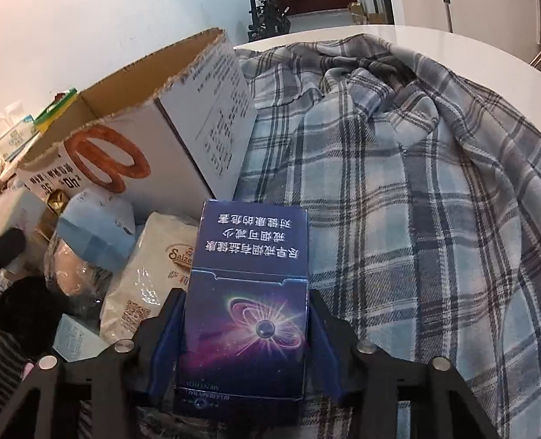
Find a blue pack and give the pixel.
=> (98,235)
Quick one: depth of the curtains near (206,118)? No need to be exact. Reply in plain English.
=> I can't find the curtains in this picture.
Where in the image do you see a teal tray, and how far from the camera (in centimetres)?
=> I don't see the teal tray anywhere in the frame.
